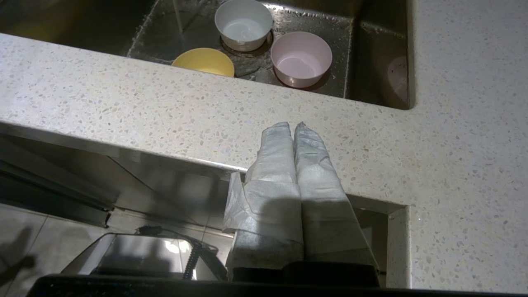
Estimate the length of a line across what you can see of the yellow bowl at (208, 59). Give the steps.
True size ≈ 10.8 cm
Opposite edges: (180, 55), (233, 64)
Size in pixels = sqrt((233 - 180)^2 + (64 - 55)^2) = 54 px
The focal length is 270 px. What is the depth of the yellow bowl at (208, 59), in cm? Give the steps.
Distance = focal length * true size / size in pixels = 270 * 10.8 / 54 = 54.0 cm
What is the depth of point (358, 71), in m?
0.515
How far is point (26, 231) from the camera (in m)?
0.990
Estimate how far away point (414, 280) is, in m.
0.208
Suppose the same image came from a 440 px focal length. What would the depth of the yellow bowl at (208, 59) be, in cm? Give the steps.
Distance = focal length * true size / size in pixels = 440 * 10.8 / 54 = 88.0 cm
